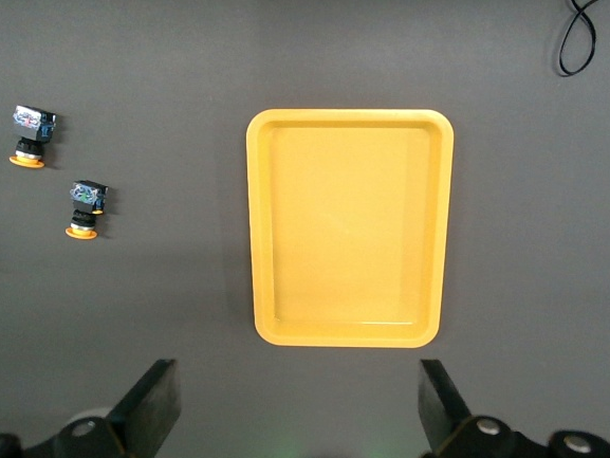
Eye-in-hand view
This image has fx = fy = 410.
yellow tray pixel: (347,229)
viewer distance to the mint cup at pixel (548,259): not in the image
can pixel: not visible
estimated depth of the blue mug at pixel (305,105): not found
